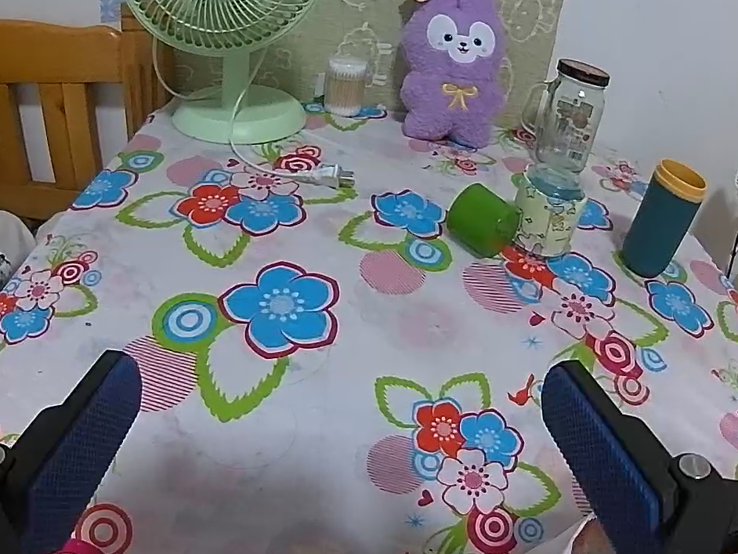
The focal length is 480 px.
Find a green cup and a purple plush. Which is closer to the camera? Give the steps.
Green cup: pixel (483, 220), depth ≈ 39.4 cm
Purple plush: pixel (453, 37), depth ≈ 57.1 cm
Comparison: 39.4 < 57.1
Answer: green cup
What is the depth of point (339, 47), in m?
0.660
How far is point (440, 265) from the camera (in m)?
0.397
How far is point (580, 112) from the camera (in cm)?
54.7
